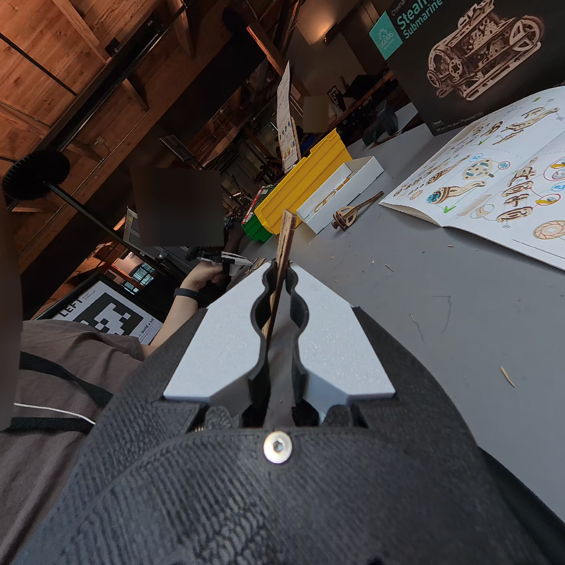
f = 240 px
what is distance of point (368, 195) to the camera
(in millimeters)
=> 416 millimeters.
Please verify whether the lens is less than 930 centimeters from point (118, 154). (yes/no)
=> Yes.
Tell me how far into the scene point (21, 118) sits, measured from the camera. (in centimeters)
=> 281.6 centimeters.
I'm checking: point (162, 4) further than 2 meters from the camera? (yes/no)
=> Yes.
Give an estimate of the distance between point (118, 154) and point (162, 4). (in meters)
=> 2.280 meters.
